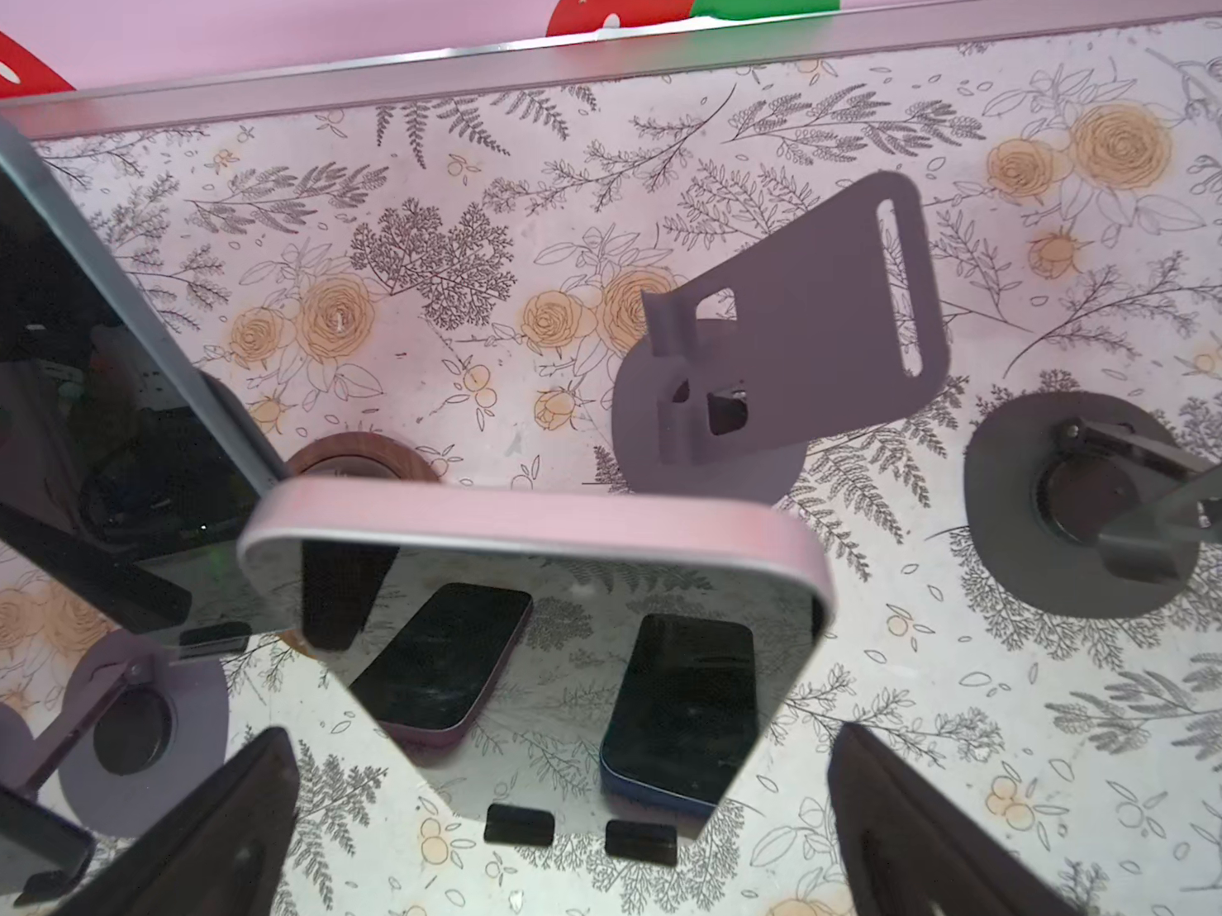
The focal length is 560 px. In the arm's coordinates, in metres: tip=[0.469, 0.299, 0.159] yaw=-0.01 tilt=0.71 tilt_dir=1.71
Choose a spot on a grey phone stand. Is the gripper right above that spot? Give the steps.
Grey phone stand: pixel (729, 392)
Going straight down, the gripper lands at: (602, 657)
Gap right in the image ≈ 0.046 m
Gap up in the image ≈ 0.082 m
Image right, in the arm's axes = (cos(yaw), sin(yaw)) = (cos(-0.01), sin(-0.01)) = (1.000, -0.010)
Image up, in the arm's axes = (-sin(yaw), cos(yaw)) = (0.010, 1.000)
Move = gap right · image right + gap up · image up = 0.046 · (1.000, -0.010) + 0.082 · (0.010, 1.000) = (0.047, 0.082) m
Goal = tip + move = (0.469, 0.299) + (0.047, 0.082) = (0.516, 0.381) m
Distance to move = √(0.047² + 0.082²) = 0.095 m
Lined up (within 0.02 m)? 0.095 ≥ 0.02, so no
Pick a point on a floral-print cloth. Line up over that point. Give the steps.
Floral-print cloth: pixel (399, 265)
Going straight down, the gripper lands at: (602, 657)
Gap right in the image ≈ -0.095 m
Gap up in the image ≈ 0.170 m
Image right, in the arm's axes = (cos(yaw), sin(yaw)) = (cos(-0.01), sin(-0.01)) = (1.000, -0.010)
Image up, in the arm's axes = (-sin(yaw), cos(yaw)) = (0.010, 1.000)
Move = gap right · image right + gap up · image up = -0.095 · (1.000, -0.010) + 0.170 · (0.010, 1.000) = (-0.093, 0.171) m
Goal = tip + move = (0.469, 0.299) + (-0.093, 0.171) = (0.376, 0.470) m
Distance to move = √((-0.093)² + 0.171²) = 0.195 m
Already lined up (within 0.02 m)? 0.195 ≥ 0.02, so no
